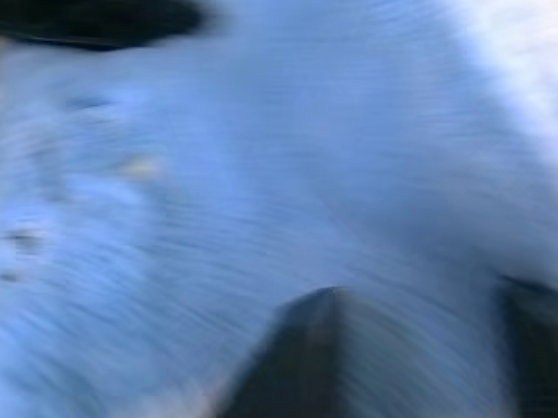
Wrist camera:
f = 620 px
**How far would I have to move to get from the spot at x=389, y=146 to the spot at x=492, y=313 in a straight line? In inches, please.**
approx. 1.3 in

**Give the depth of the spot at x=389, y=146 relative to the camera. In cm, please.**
approx. 10.5 cm

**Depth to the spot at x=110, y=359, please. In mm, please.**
approx. 103 mm

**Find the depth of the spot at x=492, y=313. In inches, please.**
approx. 3.5 in

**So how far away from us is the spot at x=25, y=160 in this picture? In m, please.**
approx. 0.129 m

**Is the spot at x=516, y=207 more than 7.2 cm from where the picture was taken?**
yes

